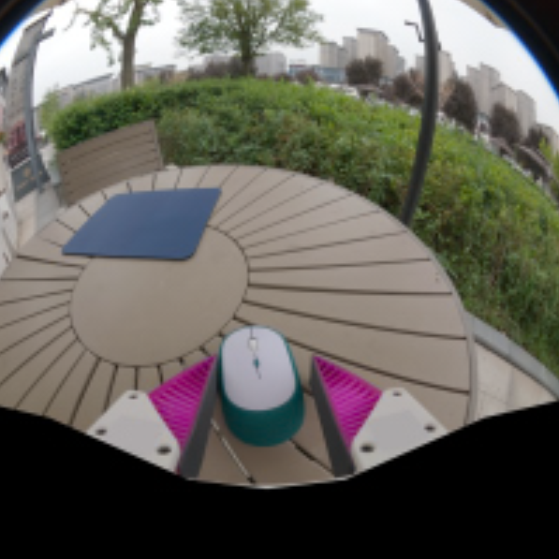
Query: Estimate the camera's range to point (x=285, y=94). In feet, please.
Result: 7.0
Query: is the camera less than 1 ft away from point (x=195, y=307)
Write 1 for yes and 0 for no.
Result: 1
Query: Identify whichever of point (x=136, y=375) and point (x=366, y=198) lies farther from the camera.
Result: point (x=366, y=198)
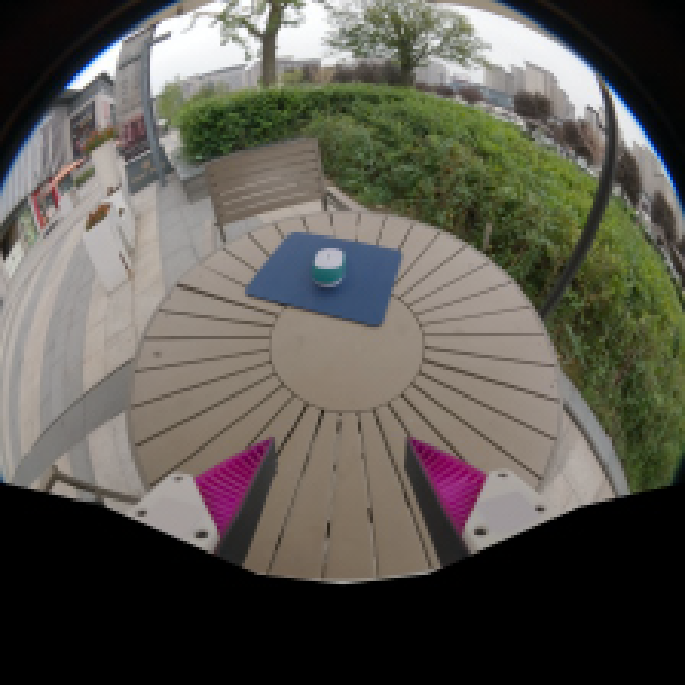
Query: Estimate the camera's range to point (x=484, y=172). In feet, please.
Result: 4.5
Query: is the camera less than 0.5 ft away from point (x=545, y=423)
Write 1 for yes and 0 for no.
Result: 0
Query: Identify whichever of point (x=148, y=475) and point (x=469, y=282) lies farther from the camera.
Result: point (x=469, y=282)
